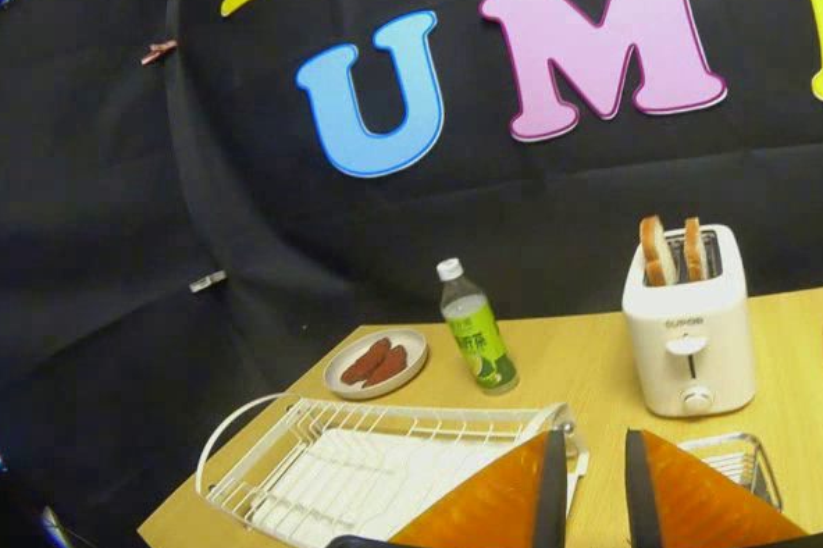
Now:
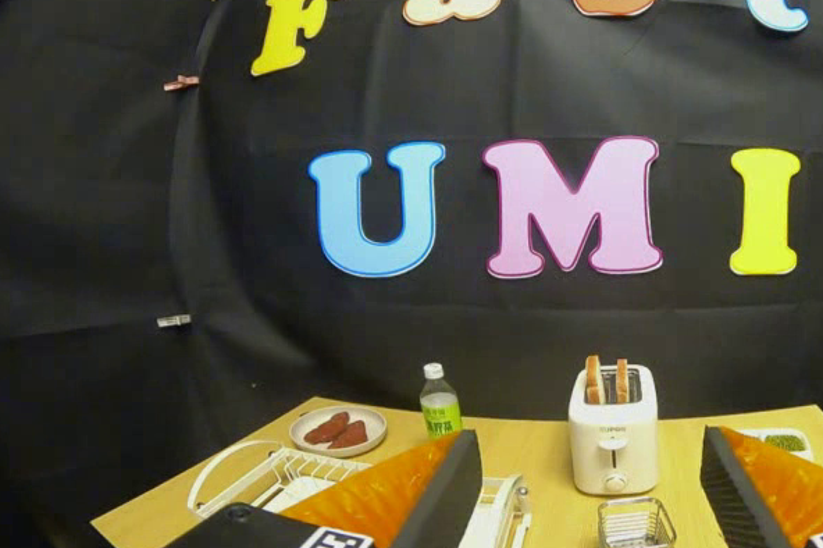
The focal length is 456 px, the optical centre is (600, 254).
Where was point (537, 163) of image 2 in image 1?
[546, 3]
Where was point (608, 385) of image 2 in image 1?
[676, 257]
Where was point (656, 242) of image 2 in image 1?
[715, 70]
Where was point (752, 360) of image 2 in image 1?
out of view
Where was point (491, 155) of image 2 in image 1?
[489, 5]
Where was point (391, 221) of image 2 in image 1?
[392, 107]
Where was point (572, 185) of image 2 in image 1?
[594, 19]
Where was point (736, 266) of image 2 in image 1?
[820, 91]
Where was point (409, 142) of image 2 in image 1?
[394, 19]
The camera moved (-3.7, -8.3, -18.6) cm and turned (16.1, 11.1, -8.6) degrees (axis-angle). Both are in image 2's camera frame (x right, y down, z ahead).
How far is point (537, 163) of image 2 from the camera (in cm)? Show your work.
Match in image 1: (546, 3)
Lens distortion: too large to triangulate
Depth by eye ~ 91.0 cm
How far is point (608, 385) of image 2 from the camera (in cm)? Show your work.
Match in image 1: (676, 257)
Lens distortion: too large to triangulate
Depth by eye ~ 67.2 cm
